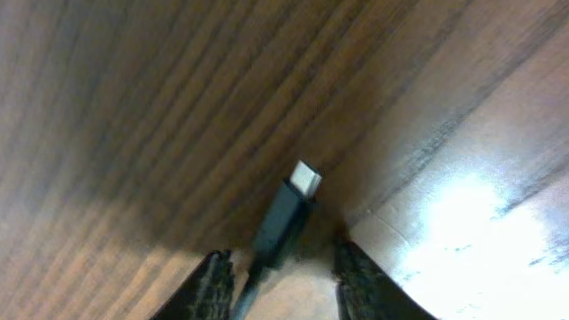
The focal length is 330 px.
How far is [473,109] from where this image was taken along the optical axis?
0.080m

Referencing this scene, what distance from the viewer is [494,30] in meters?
0.075

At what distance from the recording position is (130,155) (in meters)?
0.098

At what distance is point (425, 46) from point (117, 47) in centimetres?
8.0

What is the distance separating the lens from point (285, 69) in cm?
8.4

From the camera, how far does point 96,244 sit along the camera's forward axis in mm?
111

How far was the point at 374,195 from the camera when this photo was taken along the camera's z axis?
9.1 cm

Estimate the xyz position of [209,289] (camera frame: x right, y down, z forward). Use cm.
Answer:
(-1.9, 3.2, 8.1)

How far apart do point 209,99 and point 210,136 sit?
0.035 feet

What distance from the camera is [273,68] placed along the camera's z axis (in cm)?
8.4

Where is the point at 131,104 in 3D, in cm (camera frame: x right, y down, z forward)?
(-4.4, -1.6, 9.3)

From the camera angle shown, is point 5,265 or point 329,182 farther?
point 5,265

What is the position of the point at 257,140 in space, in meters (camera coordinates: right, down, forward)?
(-0.007, -0.005, 0.091)

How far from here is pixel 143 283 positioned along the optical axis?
11.3cm

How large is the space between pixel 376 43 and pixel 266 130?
0.115ft

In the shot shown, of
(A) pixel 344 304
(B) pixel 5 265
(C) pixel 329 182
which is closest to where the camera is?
(A) pixel 344 304

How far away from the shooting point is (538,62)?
75 mm

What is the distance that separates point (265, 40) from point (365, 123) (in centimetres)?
3.3

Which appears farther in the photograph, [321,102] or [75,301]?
[75,301]

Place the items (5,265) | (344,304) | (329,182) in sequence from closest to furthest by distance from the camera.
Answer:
(344,304) → (329,182) → (5,265)

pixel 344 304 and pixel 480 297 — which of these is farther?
pixel 480 297

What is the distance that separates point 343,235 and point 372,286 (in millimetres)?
26
